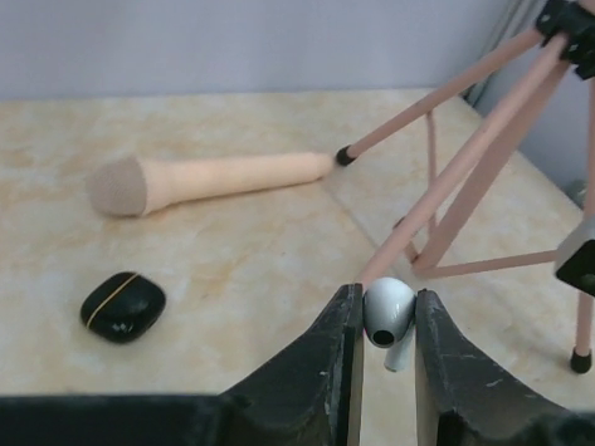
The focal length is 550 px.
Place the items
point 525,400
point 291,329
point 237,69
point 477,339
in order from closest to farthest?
point 525,400, point 291,329, point 477,339, point 237,69

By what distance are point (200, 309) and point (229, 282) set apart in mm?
37

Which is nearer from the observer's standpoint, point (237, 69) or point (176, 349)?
point (176, 349)

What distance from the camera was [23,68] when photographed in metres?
0.54

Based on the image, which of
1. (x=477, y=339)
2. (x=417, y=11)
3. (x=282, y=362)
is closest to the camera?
(x=282, y=362)

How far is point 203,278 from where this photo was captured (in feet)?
1.49

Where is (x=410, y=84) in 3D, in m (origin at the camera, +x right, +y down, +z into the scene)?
(0.176, -0.214, 0.828)

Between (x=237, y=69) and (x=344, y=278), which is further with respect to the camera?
(x=237, y=69)

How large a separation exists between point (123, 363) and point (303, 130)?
1.184 ft

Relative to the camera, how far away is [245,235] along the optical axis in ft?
1.65

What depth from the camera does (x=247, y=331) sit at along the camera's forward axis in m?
0.43

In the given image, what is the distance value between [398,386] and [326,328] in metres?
0.34

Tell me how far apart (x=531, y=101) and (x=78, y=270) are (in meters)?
0.35

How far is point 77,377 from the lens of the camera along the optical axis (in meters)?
0.37

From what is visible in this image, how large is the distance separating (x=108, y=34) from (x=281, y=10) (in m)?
0.18

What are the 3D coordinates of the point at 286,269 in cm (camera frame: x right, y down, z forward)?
(-0.8, 4.1, 48.5)

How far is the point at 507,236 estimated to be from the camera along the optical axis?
0.62 metres

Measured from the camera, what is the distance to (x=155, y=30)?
1.871 ft

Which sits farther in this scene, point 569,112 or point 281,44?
point 569,112

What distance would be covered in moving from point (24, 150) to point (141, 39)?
0.16 metres

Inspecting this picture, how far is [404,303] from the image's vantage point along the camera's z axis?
13.7 centimetres

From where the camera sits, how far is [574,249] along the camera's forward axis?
289 millimetres

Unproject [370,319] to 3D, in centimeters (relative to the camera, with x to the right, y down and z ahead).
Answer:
(1.9, 2.5, 13.8)
